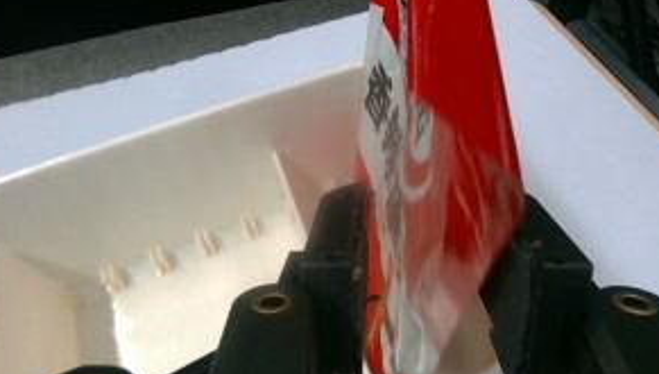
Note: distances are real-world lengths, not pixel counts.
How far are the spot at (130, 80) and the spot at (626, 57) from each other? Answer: 1259 mm
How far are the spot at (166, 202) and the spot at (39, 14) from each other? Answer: 1175 mm
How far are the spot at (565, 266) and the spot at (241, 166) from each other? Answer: 195 mm
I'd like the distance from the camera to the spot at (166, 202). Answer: 247 mm
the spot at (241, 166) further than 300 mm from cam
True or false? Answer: False
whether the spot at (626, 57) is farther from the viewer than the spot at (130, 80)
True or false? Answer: True
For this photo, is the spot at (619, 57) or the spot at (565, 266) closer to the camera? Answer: The spot at (565, 266)
